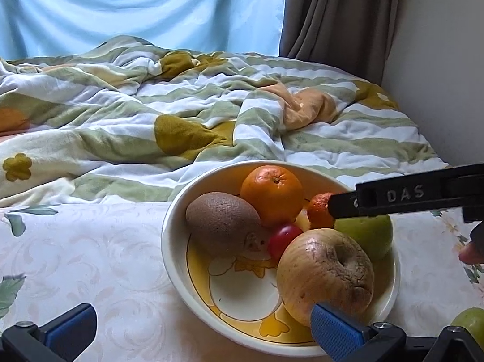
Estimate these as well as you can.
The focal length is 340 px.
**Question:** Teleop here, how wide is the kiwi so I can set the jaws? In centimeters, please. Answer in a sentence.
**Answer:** To fit around the kiwi, the fingers should spread 5.6 cm.

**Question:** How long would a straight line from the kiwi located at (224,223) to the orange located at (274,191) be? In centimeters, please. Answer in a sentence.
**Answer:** From the kiwi located at (224,223) to the orange located at (274,191) it is 5.4 cm.

